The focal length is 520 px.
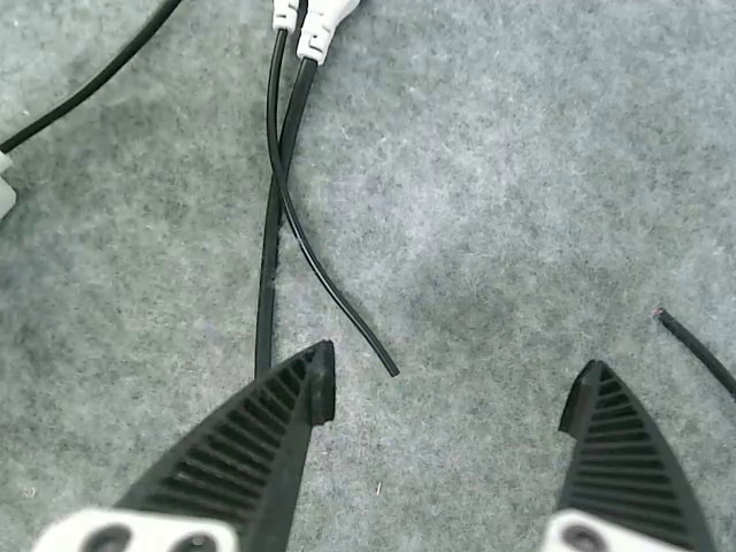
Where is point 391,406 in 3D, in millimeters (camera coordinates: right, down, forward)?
(10, 49, 186)

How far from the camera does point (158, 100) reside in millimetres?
183

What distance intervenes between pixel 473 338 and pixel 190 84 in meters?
0.14

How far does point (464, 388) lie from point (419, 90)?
0.11 m

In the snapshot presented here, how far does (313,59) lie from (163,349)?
114 millimetres

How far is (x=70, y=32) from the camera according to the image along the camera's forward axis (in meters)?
0.19

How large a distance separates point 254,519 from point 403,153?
0.461ft

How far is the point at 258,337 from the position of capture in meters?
0.18

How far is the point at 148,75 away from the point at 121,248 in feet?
0.20

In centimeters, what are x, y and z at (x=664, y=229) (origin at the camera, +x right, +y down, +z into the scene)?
(11.3, -1.5, 19.7)

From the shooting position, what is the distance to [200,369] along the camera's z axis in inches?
7.13

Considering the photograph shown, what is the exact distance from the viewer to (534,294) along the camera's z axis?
0.629ft

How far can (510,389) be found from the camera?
190 millimetres

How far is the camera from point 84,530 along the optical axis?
71 mm

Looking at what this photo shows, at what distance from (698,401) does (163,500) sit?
19.4 centimetres

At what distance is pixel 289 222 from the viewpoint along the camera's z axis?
182mm

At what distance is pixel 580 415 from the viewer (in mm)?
107

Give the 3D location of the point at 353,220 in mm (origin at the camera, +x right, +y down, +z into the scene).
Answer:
(-3, -18, 187)
